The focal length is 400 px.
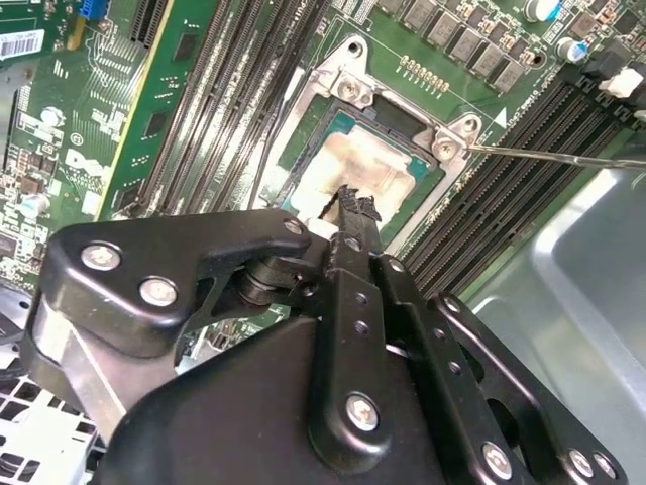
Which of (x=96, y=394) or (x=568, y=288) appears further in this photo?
(x=568, y=288)

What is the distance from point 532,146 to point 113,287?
0.543 feet

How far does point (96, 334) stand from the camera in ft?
0.215

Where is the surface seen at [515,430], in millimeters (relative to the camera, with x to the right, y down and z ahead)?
(47, 46, 95)

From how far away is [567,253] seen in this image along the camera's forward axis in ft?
0.576

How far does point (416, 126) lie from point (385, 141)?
0.047ft

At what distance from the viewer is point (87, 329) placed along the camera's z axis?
66 mm

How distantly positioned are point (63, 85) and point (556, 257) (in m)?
0.219

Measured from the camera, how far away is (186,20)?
0.122 metres

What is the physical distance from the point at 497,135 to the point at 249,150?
10.3 cm

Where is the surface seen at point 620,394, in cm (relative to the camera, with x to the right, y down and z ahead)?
(9.9, 5.1, 13.1)

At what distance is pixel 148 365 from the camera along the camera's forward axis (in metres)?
0.067

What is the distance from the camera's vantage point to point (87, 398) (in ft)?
0.212

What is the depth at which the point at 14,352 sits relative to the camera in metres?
0.247

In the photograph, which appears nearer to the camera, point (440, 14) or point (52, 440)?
point (440, 14)

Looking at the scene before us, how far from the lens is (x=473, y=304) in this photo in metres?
0.209

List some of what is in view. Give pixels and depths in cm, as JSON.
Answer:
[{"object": "cpu", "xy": [368, 162], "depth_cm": 16.2}]

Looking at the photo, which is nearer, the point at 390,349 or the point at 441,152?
the point at 390,349
